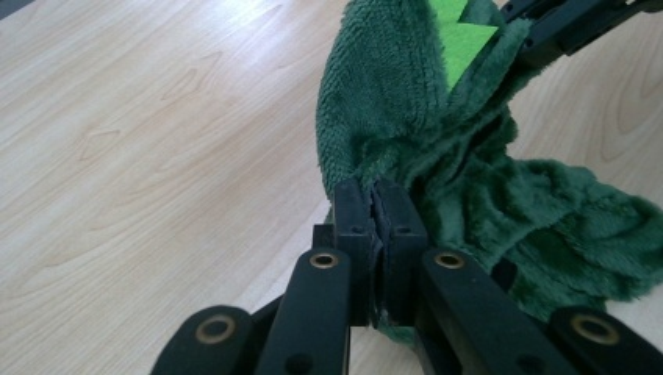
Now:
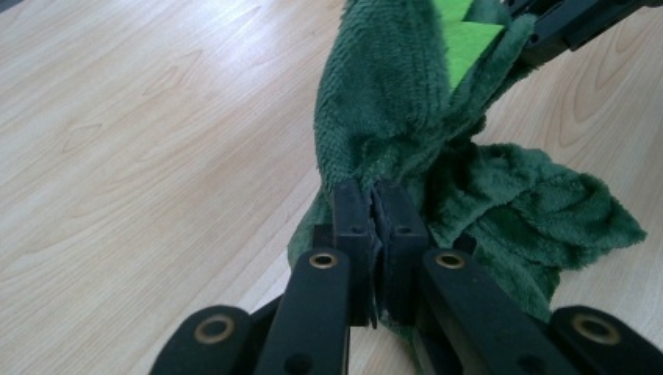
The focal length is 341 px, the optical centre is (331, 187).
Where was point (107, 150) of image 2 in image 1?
[125, 159]
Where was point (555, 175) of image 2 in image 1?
[603, 197]
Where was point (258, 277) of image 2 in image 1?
hidden
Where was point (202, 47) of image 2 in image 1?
[221, 49]
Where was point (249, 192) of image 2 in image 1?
[273, 206]
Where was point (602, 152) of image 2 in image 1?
[649, 168]
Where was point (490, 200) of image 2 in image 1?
[531, 223]
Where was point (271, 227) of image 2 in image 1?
[296, 244]
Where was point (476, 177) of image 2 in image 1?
[515, 197]
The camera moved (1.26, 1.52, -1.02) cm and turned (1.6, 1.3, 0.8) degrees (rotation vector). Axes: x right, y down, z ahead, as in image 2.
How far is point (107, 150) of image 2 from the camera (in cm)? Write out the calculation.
Same point in image 1: (125, 159)
Lens distortion: small
Corrected for the turn = (125, 159) rotated by (-1.6, -1.3, -0.8) degrees = (114, 171)
Parallax in y = 171 - 150 = 21 px
Pixels from centre = 171 - 187 = -16 px
Depth = (focal length · move down - pixels from centre · move ahead) / parallax = (341 · 1.52 - (-16) · (-1.02)) / 21 = (518.32 - 16.32) / 21 = 502 / 21 = 23.9 cm
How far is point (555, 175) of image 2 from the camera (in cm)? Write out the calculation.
Same point in image 1: (603, 197)
Lens distortion: small
Corrected for the turn = (603, 197) rotated by (-1.6, -1.3, -0.8) degrees = (591, 203)
Parallax in x = 591 - 555 = 36 px
Pixels from centre = 591 - 331 = 260 px
Depth = (focal length · move right - pixels from centre · move ahead) / parallax = (341 · 1.26 - 260 · (-1.02)) / 36 = (429.66 - (-265.2)) / 36 = 694.86 / 36 = 19.3 cm
